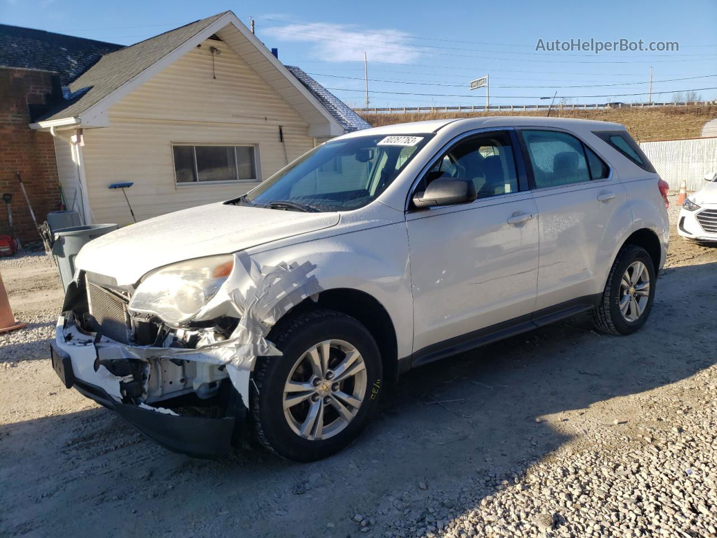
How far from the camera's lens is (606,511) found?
2.61 metres

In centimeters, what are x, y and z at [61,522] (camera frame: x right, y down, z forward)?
(-147, 125, 269)

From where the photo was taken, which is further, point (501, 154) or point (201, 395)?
point (501, 154)

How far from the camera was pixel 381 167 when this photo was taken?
366 centimetres

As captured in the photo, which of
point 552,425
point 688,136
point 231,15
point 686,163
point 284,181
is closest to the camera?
point 552,425

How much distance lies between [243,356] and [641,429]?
2.50 meters

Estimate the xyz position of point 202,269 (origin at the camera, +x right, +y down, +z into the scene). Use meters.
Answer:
(-0.80, 0.00, 2.77)

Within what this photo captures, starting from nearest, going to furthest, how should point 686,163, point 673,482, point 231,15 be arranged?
1. point 673,482
2. point 231,15
3. point 686,163

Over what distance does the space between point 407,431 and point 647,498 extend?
53.5 inches

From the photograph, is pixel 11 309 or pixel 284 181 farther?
pixel 11 309

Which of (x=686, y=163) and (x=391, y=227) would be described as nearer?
(x=391, y=227)

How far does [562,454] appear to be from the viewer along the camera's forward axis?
122 inches

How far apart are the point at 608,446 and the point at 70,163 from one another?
11820mm

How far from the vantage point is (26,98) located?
38.8ft

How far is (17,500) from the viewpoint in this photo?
2863 mm

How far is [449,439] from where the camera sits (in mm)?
3348

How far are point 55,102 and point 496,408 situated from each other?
41.0ft

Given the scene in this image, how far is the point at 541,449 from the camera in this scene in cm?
318

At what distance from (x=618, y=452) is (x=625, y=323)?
2176 millimetres

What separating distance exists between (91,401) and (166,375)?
1.68 metres

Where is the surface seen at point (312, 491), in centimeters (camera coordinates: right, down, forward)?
(-24, 117, 285)

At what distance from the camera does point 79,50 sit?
47.5 feet

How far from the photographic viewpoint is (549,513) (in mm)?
2602
